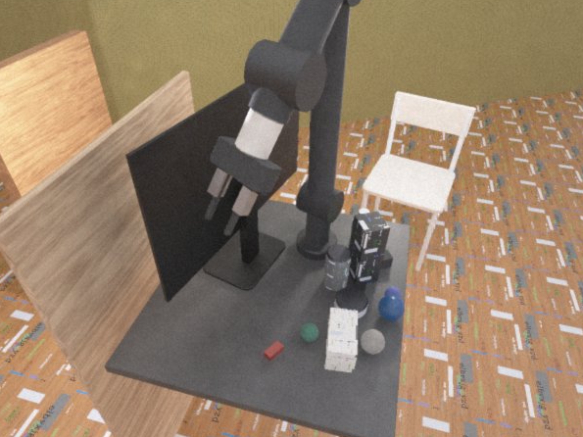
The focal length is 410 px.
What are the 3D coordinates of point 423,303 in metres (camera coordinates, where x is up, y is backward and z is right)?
(-0.458, -2.227, 0.715)

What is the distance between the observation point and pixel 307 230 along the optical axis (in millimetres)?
1204

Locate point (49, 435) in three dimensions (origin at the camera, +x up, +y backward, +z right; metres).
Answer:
(-0.874, -1.672, -0.974)

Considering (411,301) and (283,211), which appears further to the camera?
(411,301)

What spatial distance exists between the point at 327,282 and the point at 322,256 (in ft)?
0.351

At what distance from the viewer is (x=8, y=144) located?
1.450m

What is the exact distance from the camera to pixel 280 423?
1.725m

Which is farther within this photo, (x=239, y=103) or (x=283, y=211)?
(x=283, y=211)

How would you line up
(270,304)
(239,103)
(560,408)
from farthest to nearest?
(560,408) → (270,304) → (239,103)

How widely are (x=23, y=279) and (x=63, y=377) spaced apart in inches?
52.84

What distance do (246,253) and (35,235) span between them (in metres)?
0.526

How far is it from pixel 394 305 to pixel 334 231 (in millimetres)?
364

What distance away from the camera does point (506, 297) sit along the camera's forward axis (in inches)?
89.40

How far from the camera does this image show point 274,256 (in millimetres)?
1219

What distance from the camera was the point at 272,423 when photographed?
172.5 centimetres

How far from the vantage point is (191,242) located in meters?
0.935

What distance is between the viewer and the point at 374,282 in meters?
1.161
